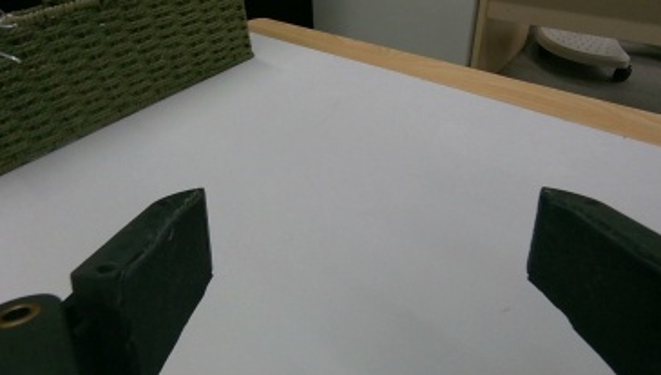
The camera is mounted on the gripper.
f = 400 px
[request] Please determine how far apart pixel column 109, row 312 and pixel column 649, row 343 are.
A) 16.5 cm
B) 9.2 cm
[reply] B) 9.2 cm
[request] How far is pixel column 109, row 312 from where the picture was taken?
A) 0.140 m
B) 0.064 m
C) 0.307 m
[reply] B) 0.064 m
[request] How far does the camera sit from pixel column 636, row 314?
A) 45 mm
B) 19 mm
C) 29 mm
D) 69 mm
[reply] D) 69 mm
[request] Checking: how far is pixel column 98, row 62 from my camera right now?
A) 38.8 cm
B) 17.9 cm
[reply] A) 38.8 cm
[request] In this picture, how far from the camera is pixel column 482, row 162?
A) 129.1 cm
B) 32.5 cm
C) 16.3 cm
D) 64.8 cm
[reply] B) 32.5 cm
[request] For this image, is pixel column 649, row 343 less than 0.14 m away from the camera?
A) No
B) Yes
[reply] B) Yes
